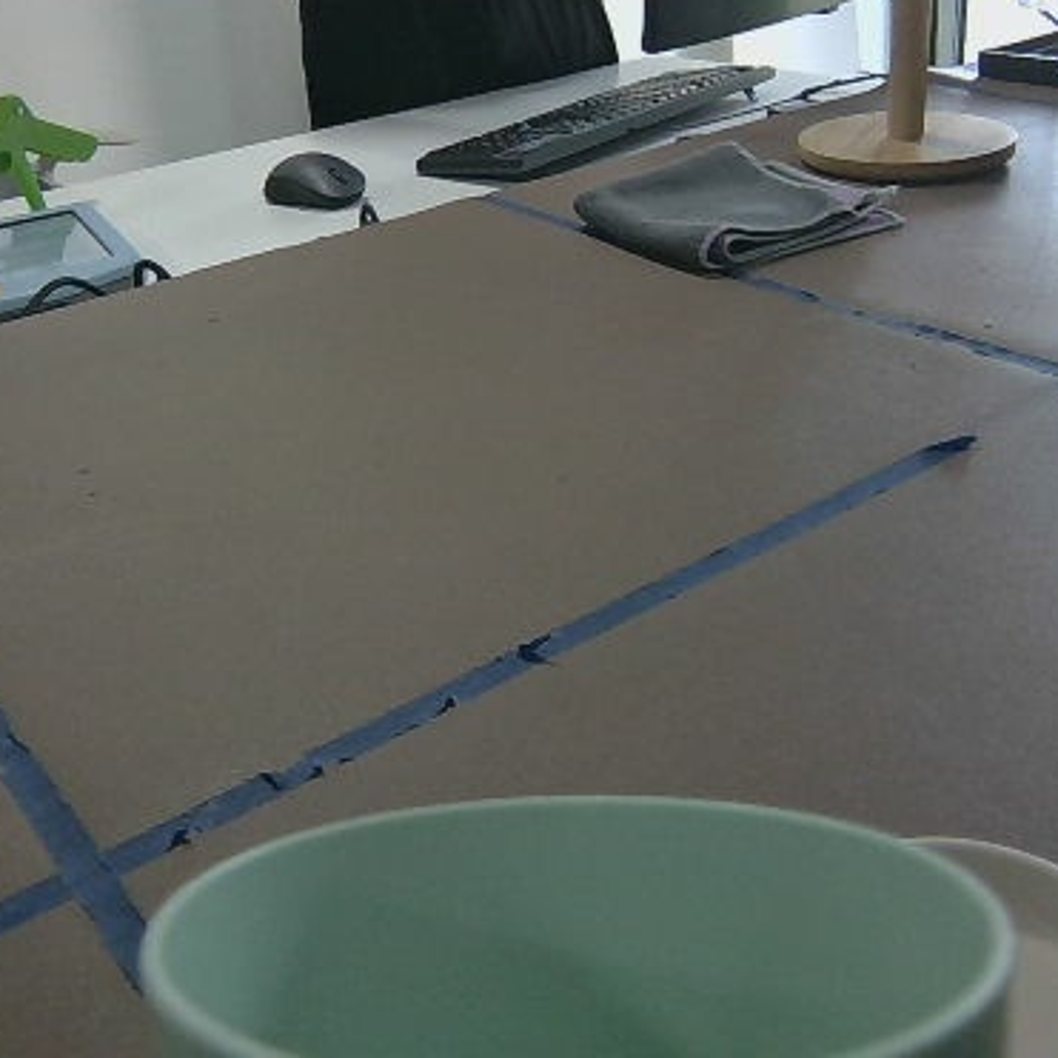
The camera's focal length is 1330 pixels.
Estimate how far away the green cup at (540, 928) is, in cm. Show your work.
Actual span ≈ 12.1 cm
Edge pixels: (149, 928), (1008, 928)
Span in the image = 1008 - 149 = 859 px
Depth = focal length · actual span / span in the image = 1330 · 12.1 / 859 = 18.7 cm
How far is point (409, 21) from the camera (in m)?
1.61
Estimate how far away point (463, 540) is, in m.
0.43
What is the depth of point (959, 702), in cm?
33.3
